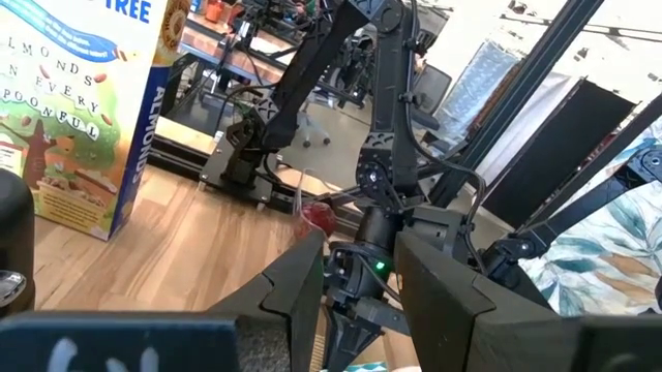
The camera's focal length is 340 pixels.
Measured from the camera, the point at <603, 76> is 344.8 centimetres away.
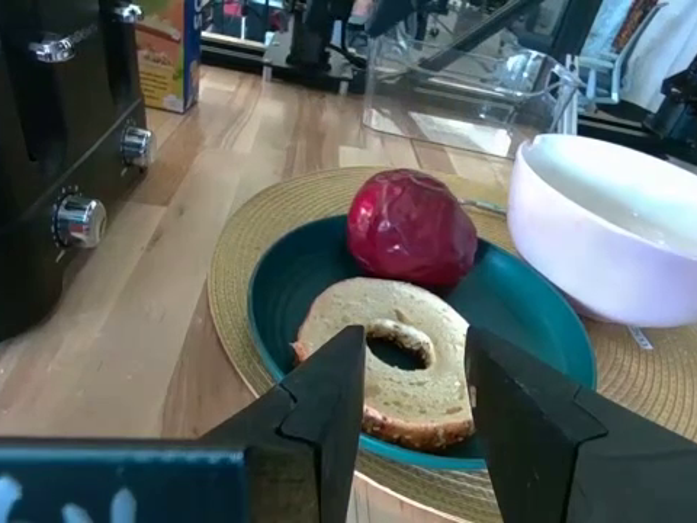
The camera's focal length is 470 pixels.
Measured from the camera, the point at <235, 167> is 43.8 centimetres away.
